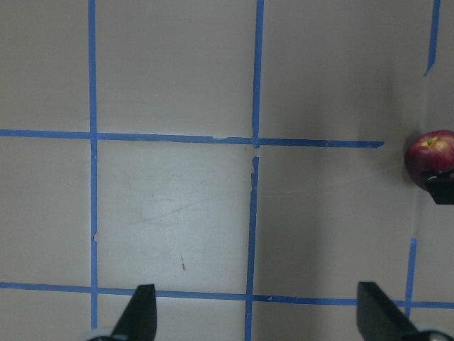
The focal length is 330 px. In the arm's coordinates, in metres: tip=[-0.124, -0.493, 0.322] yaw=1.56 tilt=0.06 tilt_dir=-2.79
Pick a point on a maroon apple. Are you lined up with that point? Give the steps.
Maroon apple: at (430, 153)
Where the gripper would land: (244, 197)
Offset right in the image ~ 0.234 m
Offset up in the image ~ 0.063 m
Image right, in the arm's axes = (cos(yaw), sin(yaw)) = (cos(1.56), sin(1.56)) = (0.011, 1.000)
Image up, in the arm's axes = (-sin(yaw), cos(yaw)) = (-1.000, 0.011)
Move = offset right * image right + offset up * image up = 0.234 * (0.011, 1.000) + 0.063 * (-1.000, 0.011) = (-0.060, 0.235) m
New position = tip + move = (-0.124, -0.493) + (-0.060, 0.235) = (-0.184, -0.258) m
Distance to move = sqrt((-0.060)**2 + 0.235**2) = 0.243 m
Lined up (within 0.02 m)? 0.243 >= 0.02, so no
